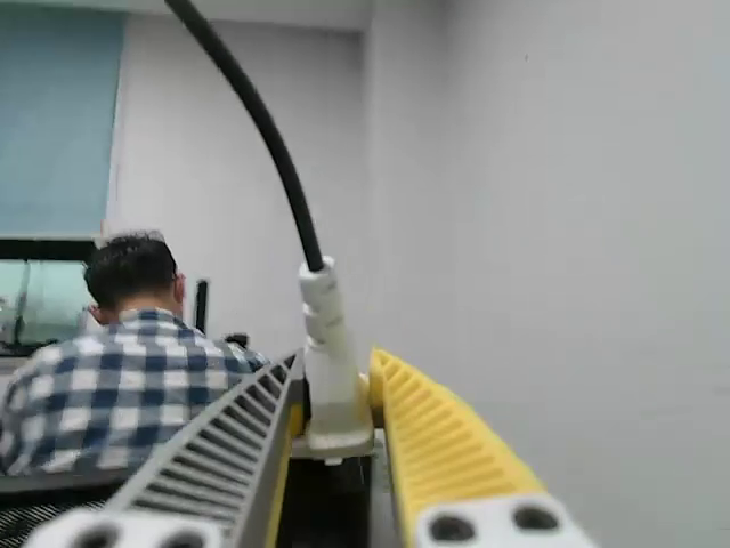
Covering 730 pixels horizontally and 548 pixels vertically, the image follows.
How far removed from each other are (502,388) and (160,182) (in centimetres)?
136.2

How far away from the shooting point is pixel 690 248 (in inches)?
25.42

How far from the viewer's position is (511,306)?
105.2 centimetres

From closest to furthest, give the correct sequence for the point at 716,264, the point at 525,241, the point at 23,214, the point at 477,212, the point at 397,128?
the point at 716,264 → the point at 525,241 → the point at 477,212 → the point at 397,128 → the point at 23,214

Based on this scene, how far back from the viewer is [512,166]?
1.086m

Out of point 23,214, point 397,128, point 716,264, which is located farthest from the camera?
point 23,214

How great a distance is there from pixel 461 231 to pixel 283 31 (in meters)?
1.132

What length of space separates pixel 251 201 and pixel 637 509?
58.50 inches

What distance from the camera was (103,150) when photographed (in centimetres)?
182.9

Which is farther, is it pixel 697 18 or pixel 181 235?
pixel 181 235

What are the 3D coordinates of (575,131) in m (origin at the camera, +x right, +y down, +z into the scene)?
(0.379, -0.231, 0.888)

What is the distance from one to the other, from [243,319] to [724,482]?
1405mm

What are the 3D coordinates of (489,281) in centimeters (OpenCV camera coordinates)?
(30.3, 3.0, 114.9)

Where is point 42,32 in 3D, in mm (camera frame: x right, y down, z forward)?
(-1146, -867, 1916)

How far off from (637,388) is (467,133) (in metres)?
0.801

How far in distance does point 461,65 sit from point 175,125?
1.063 meters

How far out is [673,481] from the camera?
2.128ft

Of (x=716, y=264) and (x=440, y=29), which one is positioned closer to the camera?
(x=716, y=264)

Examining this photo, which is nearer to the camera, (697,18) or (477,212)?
(697,18)

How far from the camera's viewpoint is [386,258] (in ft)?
4.582

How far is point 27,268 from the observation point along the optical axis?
5.409 ft

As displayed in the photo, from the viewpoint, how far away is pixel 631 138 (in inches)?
29.86

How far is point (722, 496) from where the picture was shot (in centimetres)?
58.2
